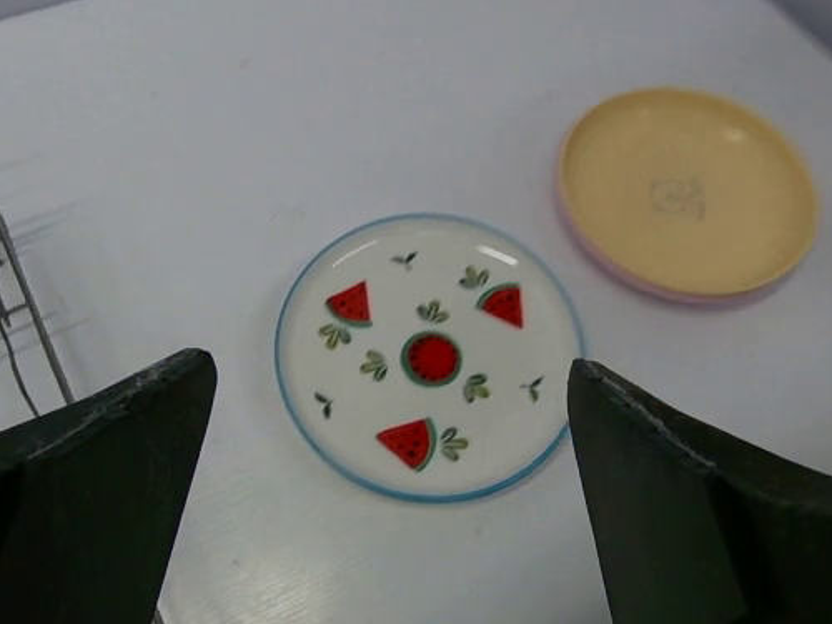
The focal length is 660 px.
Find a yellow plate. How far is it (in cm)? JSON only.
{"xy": [691, 198], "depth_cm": 53.1}
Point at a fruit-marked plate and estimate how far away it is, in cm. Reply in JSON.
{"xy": [430, 340], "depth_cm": 45.6}
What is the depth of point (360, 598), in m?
0.383
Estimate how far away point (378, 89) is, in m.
0.578
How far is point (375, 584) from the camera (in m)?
0.387
